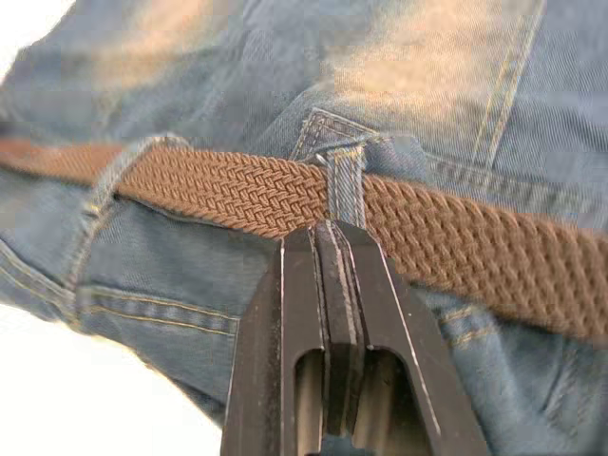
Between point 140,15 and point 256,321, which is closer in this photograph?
point 256,321

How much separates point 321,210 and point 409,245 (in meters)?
0.03

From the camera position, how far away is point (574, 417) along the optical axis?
8.6cm

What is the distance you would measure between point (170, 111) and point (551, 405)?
0.574ft

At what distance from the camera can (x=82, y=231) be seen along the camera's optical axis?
5.77 inches

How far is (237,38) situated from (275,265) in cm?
16.2

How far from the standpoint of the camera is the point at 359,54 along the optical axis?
0.502ft

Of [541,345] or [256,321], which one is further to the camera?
[541,345]

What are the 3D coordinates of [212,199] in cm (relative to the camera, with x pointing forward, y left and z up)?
(12.0, 2.9, 0.8)

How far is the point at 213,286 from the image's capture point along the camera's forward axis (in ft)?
0.39

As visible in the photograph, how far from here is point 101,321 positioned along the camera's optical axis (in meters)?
0.14

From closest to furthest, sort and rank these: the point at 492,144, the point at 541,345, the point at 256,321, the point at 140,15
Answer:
the point at 256,321 < the point at 541,345 < the point at 492,144 < the point at 140,15

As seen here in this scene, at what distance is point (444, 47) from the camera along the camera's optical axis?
149 millimetres

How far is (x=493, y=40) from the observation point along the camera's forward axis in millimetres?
146

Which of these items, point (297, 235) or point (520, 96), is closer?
point (297, 235)

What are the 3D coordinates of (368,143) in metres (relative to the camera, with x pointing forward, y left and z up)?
(0.121, -0.021, 0.026)

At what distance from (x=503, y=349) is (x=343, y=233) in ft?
0.17

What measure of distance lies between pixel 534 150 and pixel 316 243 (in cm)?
8.9

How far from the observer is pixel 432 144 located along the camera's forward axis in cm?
12.3

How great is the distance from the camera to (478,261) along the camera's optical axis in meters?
0.09

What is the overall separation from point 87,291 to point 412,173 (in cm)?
12.0

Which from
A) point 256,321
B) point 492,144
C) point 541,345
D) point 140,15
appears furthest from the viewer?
point 140,15

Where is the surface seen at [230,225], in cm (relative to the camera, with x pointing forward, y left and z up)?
(12.0, 2.4, 0.0)
